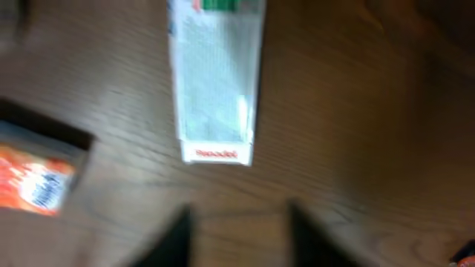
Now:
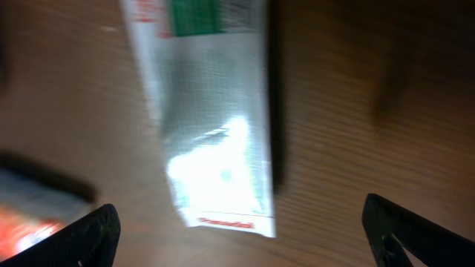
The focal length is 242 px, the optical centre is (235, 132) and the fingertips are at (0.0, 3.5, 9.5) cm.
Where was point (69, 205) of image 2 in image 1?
[67, 149]
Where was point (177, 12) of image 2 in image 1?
[206, 1]
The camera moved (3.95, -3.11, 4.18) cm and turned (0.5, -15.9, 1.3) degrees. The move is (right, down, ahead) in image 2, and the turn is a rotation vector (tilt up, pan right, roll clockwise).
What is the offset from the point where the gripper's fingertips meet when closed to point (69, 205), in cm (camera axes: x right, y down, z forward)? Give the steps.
In image 1: (67, 149)
Lens distortion: small
Corrected for the turn = (67, 149) rotated by (-0.5, 15.9, -1.3) degrees = (153, 151)
Shift in x = 153 - 69 = 84 px
Pixels from centre = 153 - 235 = -82 px
Depth = (focal length × move right - pixels from centre × move ahead) / shift = (242 × 3.95 - (-82) × 4.18) / 84 = (955.9 - (-342.76)) / 84 = 1298.66 / 84 = 15.5 cm
Right of the camera ≈ -10.8 cm
Down from the camera ≈ 4.7 cm
From the fingertips = (right, down, depth) - fingertips = (-10.8, 4.7, 15.5) - (0.0, 3.5, 9.5) = (-10.8, 1.2, 6.0) cm
Between the fingers? no
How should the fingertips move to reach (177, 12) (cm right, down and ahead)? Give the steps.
In image 1: (206, 1)
Lens distortion: small
Corrected for the turn = (206, 1) rotated by (-0.5, 15.9, -1.3) degrees = (271, 3)
Shift in x = 271 - 177 = 94 px
Pixels from centre = 271 - 235 = 36 px
Depth = (focal length × move right - pixels from centre × move ahead) / shift = (242 × 3.95 - 36 × 4.18) / 94 = (955.9 - 150.48) / 94 = 805.42 / 94 = 8.6 cm
Right of the camera = (x - centre x) × depth / focal length = (177 - 235) × 8.6 / 242 = -2.1 cm
Down from the camera = (y - centre y) × depth / focal length = (12 - 132) × 8.6 / 242 = -4.3 cm
From the fingertips = (right, down, depth) - fingertips = (-2.1, -4.3, 8.6) - (0.0, 3.5, 9.5) = (-2.1, -7.8, -0.9) cm
Between the fingers? no
